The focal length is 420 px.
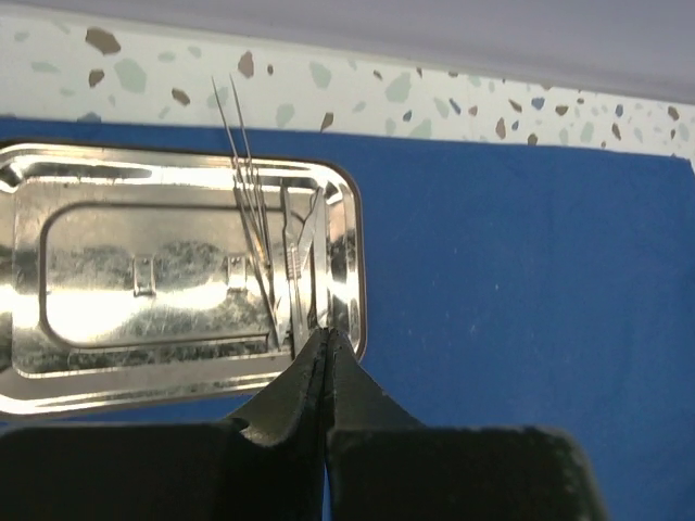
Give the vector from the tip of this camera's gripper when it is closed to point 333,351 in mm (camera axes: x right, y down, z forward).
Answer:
(3, 0, -31)

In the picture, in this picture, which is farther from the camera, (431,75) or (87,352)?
(431,75)

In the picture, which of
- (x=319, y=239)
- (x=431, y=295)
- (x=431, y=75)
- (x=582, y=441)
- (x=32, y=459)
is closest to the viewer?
(x=32, y=459)

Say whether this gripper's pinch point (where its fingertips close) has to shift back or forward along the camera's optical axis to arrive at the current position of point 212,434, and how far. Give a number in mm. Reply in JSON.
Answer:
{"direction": "back", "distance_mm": 115}

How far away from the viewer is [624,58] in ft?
1.390

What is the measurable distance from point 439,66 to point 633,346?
35.0cm

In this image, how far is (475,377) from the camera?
0.366 metres

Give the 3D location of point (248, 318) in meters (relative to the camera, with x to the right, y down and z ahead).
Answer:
(-0.075, 0.038, 0.298)

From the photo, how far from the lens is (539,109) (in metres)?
0.426

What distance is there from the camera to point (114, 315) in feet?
0.878

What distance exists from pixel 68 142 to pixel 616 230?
495 millimetres

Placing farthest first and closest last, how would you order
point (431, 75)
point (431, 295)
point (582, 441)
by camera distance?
point (582, 441), point (431, 75), point (431, 295)

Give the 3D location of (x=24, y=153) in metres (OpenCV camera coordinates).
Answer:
(-0.198, -0.066, 0.252)

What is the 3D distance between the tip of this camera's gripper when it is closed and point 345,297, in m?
0.176

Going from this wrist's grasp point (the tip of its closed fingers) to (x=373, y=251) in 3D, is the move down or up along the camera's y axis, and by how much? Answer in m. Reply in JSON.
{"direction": "up", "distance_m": 0.035}

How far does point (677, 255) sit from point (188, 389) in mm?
531

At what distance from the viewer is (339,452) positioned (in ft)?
0.109

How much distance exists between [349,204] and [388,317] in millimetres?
95

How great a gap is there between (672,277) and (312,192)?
428 mm

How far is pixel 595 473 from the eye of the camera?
1.334ft

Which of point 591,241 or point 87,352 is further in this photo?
point 591,241

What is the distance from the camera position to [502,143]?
1.313 ft

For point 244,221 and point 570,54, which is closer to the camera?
point 244,221

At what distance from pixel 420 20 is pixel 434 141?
0.319 ft

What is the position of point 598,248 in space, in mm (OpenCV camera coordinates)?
(253, -17, 435)

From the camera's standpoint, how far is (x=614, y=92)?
47.4 cm

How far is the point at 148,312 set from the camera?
0.275 metres
